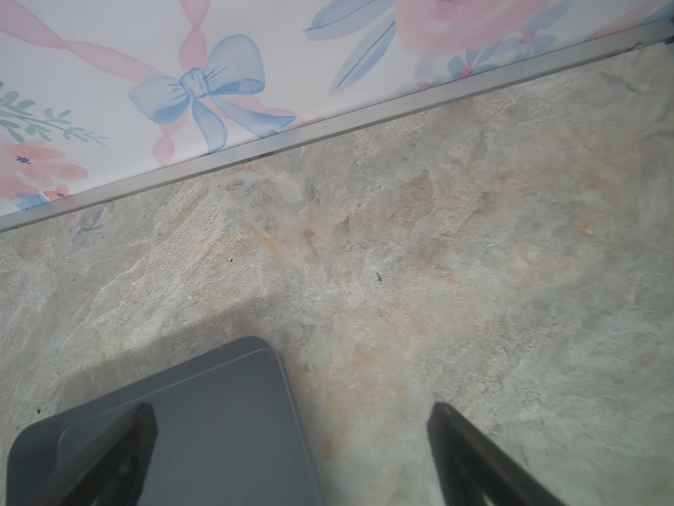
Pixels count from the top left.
Input: what is distance between the box at x=220, y=419 and the spot at x=86, y=386
I need it in mm.
Output: 154
Input: Camera-to-box at x=220, y=419 range in mm?
Output: 246
Input: Can you tell if the spot at x=29, y=138 is more than 500 mm away from the camera? (yes/no)
Output: no
Input: Give an estimate of the distance between the spot at x=29, y=138 and the spot at x=509, y=280. I need it in mm.
Output: 468
Input: How far from the camera would you say the spot at x=392, y=461 is in mm?
Output: 234
Input: Check whether the distance from the camera to the spot at x=319, y=425 exceeds 200 mm. (yes/no)
Output: yes
Input: Report the point-to-point distance between the spot at x=392, y=461 and the spot at x=319, y=425. I need it in mm.
Output: 60
Input: Could you estimate how far the spot at x=86, y=386 is from the camera in mm?
Output: 265
